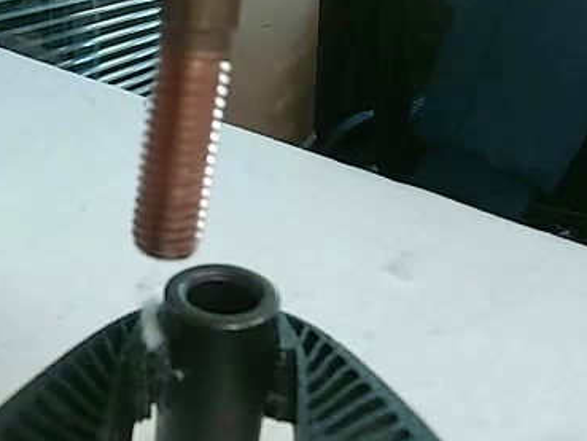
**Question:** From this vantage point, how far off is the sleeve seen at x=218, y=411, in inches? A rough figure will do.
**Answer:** It's roughly 5 inches from the lens.

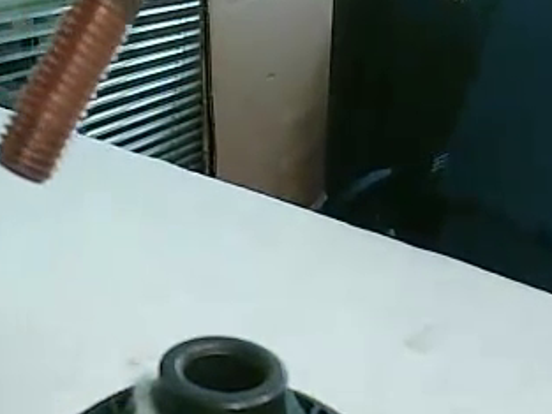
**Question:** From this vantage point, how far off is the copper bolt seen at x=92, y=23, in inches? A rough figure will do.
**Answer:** It's roughly 4 inches from the lens.

